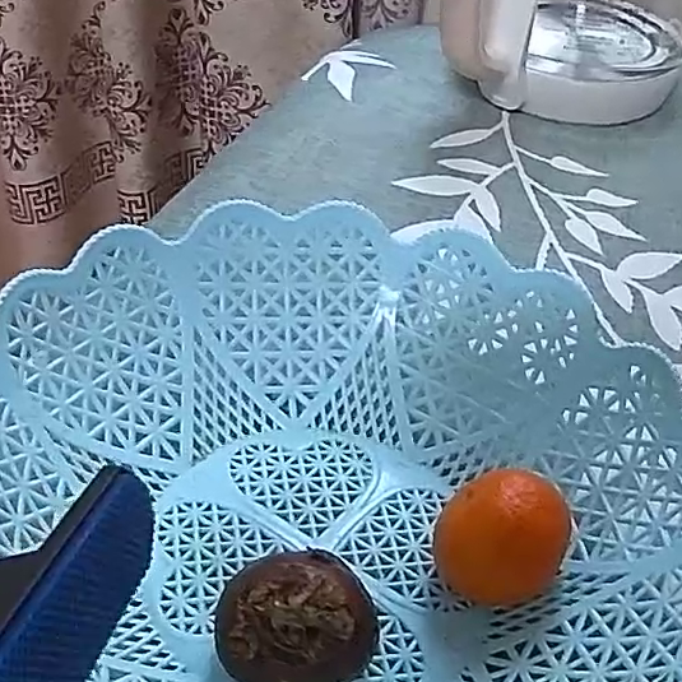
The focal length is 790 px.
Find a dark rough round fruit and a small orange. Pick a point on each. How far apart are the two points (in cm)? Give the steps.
Dark rough round fruit: pixel (292, 625), depth ≈ 17.0 cm
Small orange: pixel (505, 527), depth ≈ 19.8 cm
Difference across the image ≈ 5.5 cm
Depth difference = 19.8 − 17.0 = 2.8 cm
Straight-line distance = √(difference across the image² + depth difference²) = √(5.5² + 2.8²) = 6.2 cm
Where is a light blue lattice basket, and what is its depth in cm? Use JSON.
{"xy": [300, 384], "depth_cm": 26.4}
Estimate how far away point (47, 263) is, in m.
0.814
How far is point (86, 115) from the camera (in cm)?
76.8
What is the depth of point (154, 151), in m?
0.767
